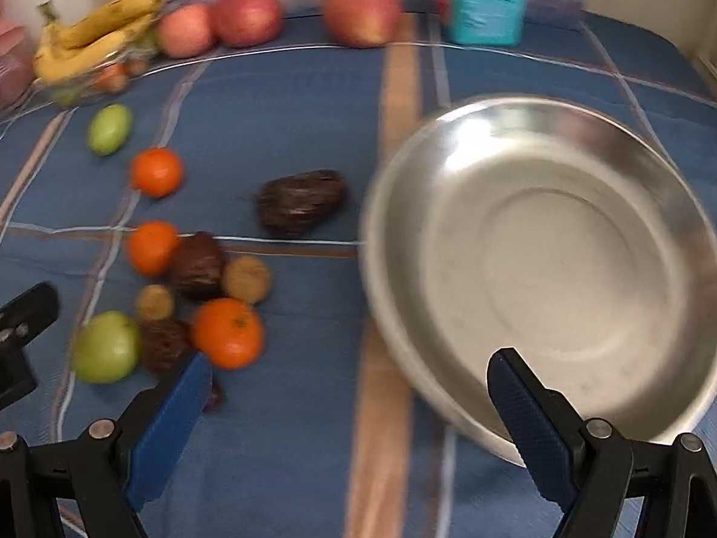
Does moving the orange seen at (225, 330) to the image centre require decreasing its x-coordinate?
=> no
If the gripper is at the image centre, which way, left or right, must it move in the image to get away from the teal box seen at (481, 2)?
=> left
